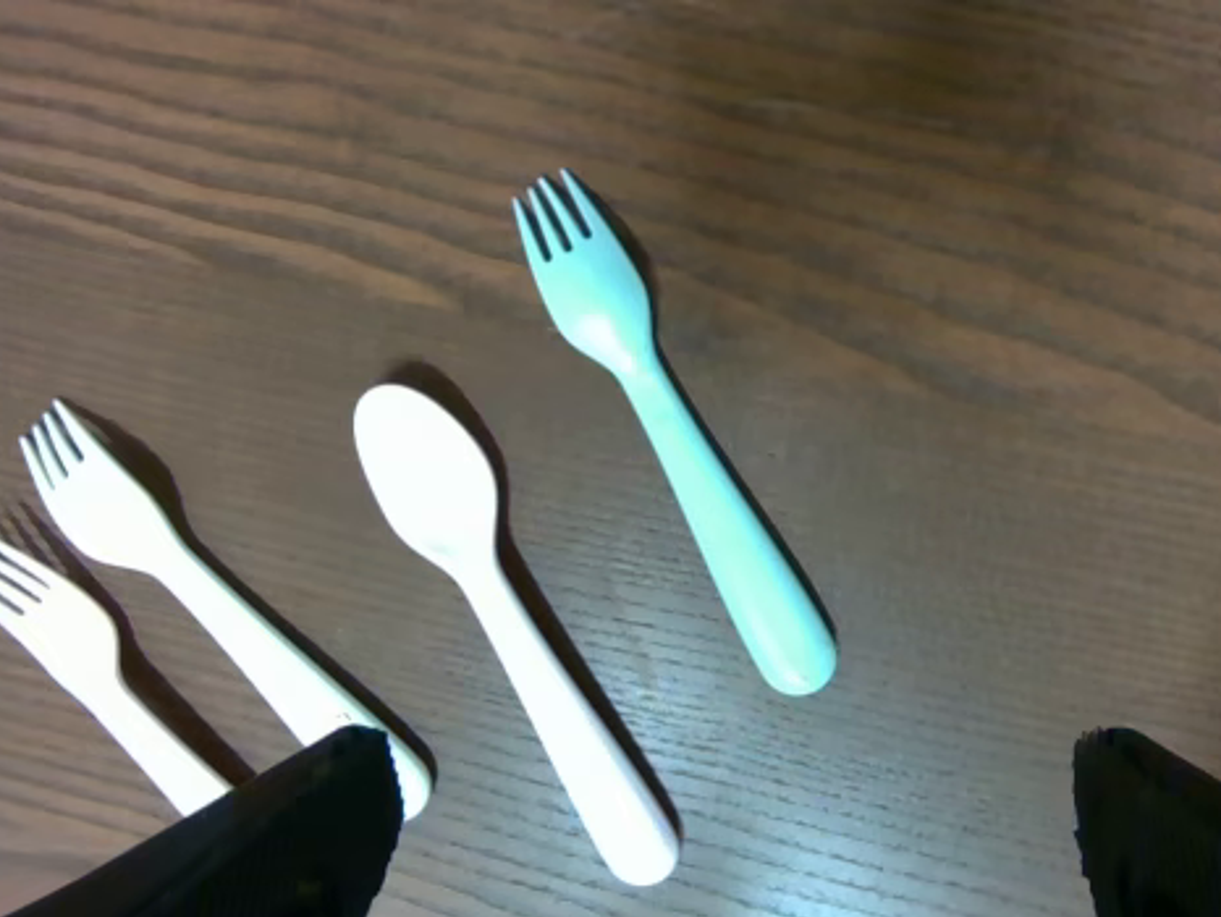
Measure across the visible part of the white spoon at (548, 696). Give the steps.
Real size ~ 16.0 cm
Edge pixels: (382, 387), (650, 885)
Size in pixels = sqrt((650 - 382)**2 + (885 - 387)**2) = 566 px
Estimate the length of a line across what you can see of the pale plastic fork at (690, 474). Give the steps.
Real size ~ 15.9 cm
Edge pixels: (537, 187), (807, 693)
Size in pixels = sqrt((807 - 537)**2 + (693 - 187)**2) = 574 px
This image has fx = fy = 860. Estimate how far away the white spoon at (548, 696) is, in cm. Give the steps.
Distance from the camera = focal length * real size / size in pixels = 860 * 16.0 / 566 = 24.3 cm
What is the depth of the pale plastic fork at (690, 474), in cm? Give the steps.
Distance from the camera = focal length * real size / size in pixels = 860 * 15.9 / 574 = 23.8 cm
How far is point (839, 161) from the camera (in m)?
0.23
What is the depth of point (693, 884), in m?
0.25
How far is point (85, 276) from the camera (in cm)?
24.4
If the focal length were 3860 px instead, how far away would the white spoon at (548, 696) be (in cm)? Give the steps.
Distance from the camera = focal length * real size / size in pixels = 3860 * 16.0 / 566 = 109.1 cm
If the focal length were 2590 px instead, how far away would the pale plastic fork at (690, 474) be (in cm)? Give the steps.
Distance from the camera = focal length * real size / size in pixels = 2590 * 15.9 / 574 = 71.7 cm
